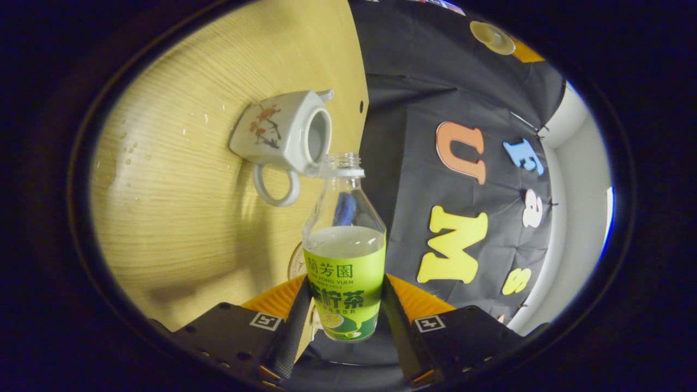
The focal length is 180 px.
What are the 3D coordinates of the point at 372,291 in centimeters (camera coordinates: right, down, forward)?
(1.6, 7.3, 10.7)

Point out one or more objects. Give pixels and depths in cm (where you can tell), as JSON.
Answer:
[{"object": "wooden table", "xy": [218, 81]}, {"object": "open teapot", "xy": [283, 136], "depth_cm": 9.5}, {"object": "water bottle", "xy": [344, 255]}]

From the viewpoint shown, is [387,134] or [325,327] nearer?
[325,327]

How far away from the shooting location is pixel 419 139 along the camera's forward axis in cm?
69.4

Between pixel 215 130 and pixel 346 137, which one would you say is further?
pixel 346 137

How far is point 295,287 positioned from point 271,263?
13.0 centimetres

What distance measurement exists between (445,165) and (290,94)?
740 millimetres

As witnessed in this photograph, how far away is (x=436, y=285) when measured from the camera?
1.951 feet

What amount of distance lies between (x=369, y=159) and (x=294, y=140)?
2.025ft

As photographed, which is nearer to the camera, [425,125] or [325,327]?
[325,327]

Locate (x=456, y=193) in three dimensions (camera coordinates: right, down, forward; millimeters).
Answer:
(456, -35, 652)

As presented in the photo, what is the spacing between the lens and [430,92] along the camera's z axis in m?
0.716

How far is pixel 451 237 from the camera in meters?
0.624

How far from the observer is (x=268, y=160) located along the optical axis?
0.363 feet

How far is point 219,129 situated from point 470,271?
3.051ft

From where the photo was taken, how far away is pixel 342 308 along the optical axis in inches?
4.02

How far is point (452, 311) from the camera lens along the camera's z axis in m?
0.063

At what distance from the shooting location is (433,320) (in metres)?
0.058
